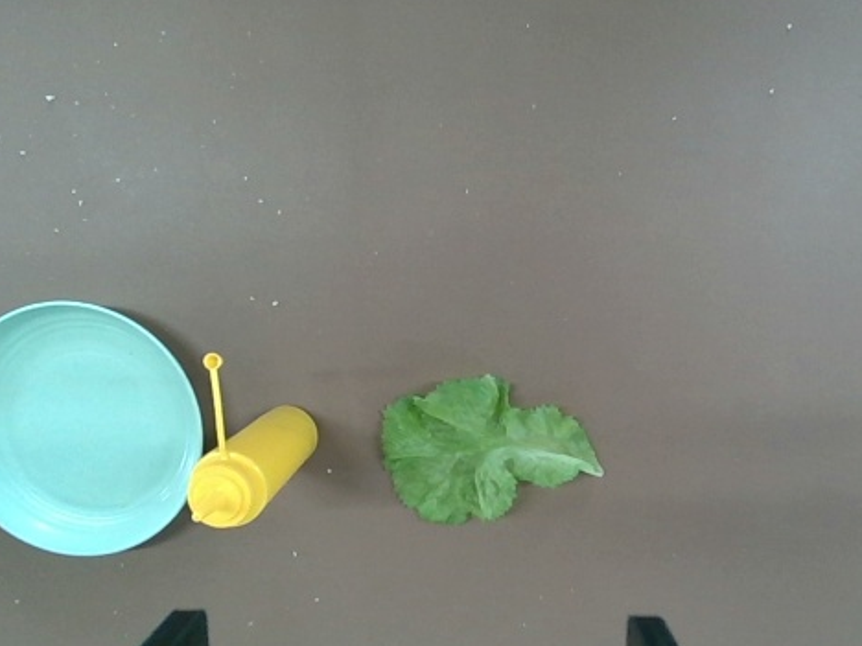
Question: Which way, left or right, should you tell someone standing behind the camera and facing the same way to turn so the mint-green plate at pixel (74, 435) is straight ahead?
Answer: left

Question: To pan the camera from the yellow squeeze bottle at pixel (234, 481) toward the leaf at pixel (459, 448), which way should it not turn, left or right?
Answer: left

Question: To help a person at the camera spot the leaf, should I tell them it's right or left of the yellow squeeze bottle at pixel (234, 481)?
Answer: right

